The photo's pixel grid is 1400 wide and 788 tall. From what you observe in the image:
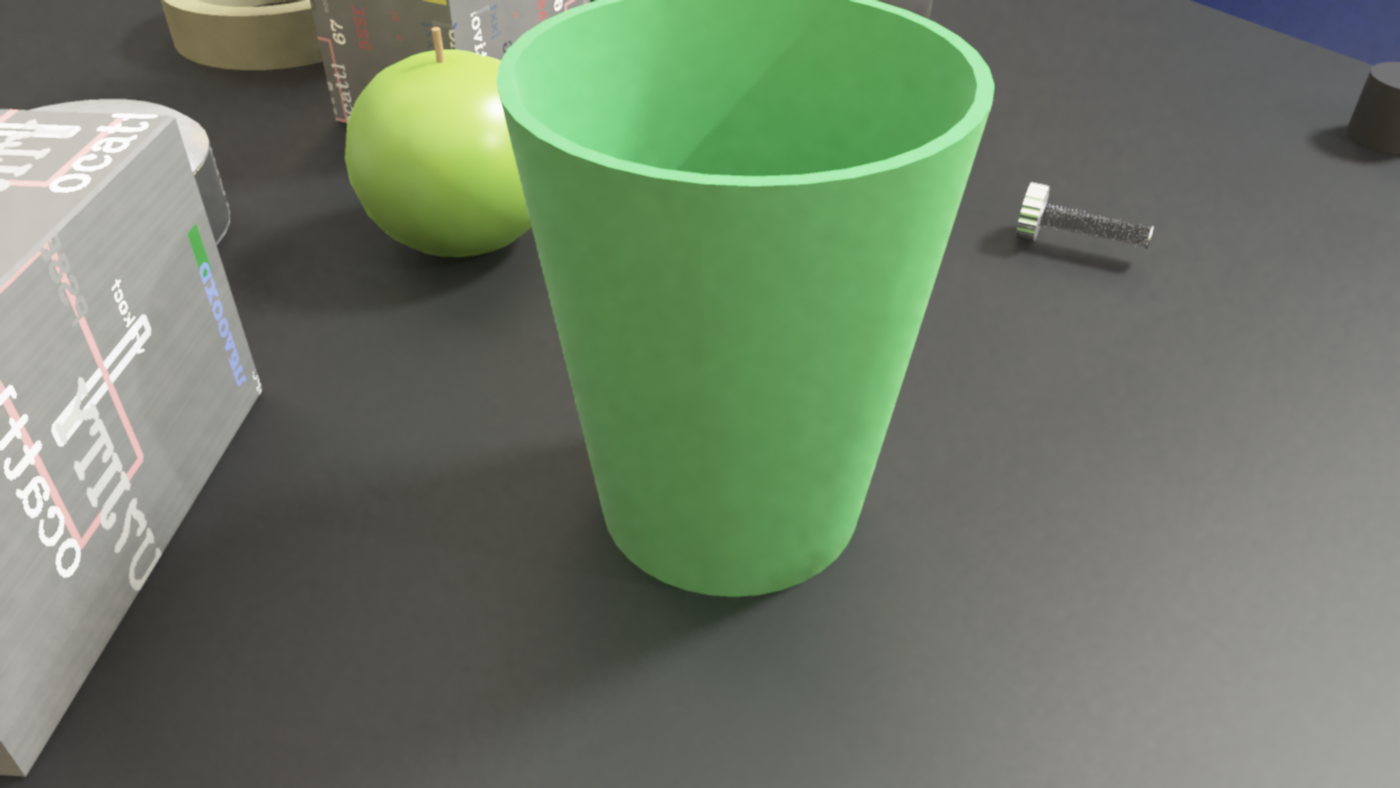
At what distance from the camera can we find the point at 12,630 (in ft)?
0.683

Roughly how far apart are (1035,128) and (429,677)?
32.9 centimetres

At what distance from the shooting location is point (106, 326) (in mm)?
233

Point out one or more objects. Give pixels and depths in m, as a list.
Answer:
- cup (739, 281): 0.183 m

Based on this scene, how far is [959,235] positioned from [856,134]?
14.2 centimetres

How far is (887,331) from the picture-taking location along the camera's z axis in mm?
205

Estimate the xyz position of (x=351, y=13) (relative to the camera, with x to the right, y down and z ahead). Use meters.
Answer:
(-0.129, -0.141, 0.405)

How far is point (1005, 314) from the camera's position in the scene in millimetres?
340

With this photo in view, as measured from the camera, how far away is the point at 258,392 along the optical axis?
1.002 ft

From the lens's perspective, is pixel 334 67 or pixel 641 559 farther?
pixel 334 67

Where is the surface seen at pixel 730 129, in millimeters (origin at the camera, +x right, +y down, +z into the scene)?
(7, -62, 255)

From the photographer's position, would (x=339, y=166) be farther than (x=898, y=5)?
No

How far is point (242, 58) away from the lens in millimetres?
478

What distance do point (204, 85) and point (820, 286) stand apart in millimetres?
384

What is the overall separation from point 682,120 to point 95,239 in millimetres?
128

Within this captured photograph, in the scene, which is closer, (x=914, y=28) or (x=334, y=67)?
(x=914, y=28)

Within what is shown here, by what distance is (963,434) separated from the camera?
0.296 m

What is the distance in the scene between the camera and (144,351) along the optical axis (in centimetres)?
24.8
